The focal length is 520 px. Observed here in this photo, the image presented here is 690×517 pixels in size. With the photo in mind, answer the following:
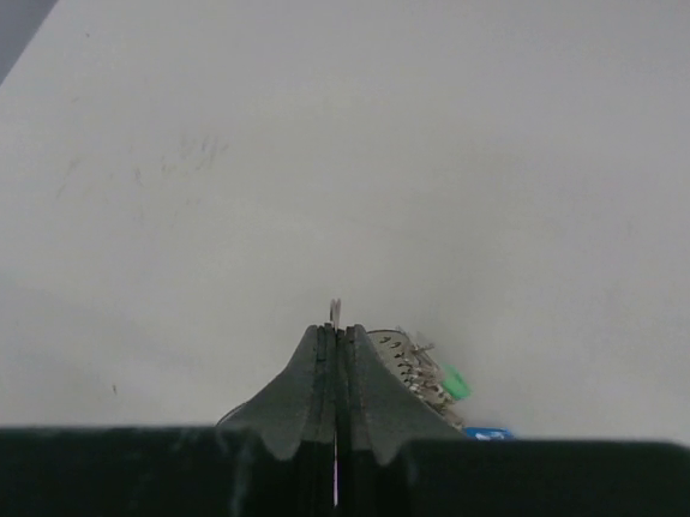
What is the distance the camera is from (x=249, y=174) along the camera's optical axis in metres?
0.419

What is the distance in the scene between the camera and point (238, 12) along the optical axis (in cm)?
49.2

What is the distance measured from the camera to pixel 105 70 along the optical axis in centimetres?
50.0

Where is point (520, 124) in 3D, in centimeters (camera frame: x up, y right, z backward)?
(10.1, 12.9, -39.1)

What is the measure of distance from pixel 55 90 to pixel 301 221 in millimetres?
305

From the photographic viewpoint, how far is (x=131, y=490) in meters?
0.030

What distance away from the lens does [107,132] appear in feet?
1.532

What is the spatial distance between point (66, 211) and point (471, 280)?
34.2cm

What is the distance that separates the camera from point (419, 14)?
1.472ft

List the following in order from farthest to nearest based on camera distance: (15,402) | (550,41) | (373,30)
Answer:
(373,30) > (550,41) > (15,402)

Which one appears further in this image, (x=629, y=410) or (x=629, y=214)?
(x=629, y=214)

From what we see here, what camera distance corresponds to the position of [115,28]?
520 mm

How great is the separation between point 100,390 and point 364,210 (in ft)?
0.767

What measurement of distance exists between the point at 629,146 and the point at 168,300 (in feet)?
1.155

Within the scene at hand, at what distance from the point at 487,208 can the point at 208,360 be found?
0.226 m

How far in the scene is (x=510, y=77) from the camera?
0.408 m

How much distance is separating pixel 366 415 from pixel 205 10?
1.697 feet

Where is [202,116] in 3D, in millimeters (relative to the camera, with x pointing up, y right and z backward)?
(124, -127, -452)

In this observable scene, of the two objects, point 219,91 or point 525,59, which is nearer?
point 525,59

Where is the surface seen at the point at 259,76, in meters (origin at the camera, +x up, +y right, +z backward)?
(0.160, -0.077, -0.456)

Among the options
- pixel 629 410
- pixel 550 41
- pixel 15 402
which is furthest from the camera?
pixel 550 41

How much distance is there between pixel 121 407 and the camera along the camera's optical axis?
363mm

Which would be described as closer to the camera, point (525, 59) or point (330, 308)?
point (330, 308)
